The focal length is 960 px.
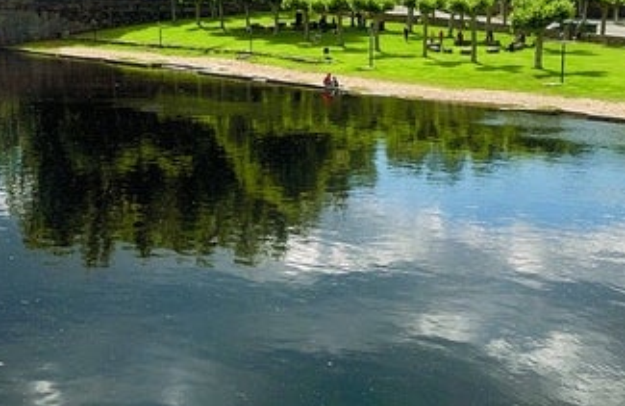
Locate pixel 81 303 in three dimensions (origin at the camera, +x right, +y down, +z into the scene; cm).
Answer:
(-620, 268, 2557)

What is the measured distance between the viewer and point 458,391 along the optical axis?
67.4ft

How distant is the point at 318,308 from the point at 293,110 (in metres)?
41.1

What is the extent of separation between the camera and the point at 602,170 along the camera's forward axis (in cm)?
4560

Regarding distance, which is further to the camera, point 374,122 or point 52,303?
point 374,122

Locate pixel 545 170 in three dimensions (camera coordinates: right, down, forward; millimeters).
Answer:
(10860, -1505, 45373)

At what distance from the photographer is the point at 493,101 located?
69.1 meters

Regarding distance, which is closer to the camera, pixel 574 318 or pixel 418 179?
pixel 574 318

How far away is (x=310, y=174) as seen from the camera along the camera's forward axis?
43.6 metres

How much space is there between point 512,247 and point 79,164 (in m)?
22.3

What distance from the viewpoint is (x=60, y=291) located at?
26.5 meters

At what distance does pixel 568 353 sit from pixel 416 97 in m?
51.1

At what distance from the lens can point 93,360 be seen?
2175cm

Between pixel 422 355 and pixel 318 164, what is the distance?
2421cm

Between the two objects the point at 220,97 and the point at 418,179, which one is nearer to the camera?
the point at 418,179

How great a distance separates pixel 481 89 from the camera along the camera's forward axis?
74044 mm

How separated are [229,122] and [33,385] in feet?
131

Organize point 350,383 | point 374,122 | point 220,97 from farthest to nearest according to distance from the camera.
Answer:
point 220,97, point 374,122, point 350,383

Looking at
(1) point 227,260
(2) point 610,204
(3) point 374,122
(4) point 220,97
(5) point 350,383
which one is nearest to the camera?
(5) point 350,383

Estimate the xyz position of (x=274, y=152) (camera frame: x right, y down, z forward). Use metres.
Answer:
(-1.94, -2.50, 48.58)

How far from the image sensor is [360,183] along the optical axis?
42.0 meters

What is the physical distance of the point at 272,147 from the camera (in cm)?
5035

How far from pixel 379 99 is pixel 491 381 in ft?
173
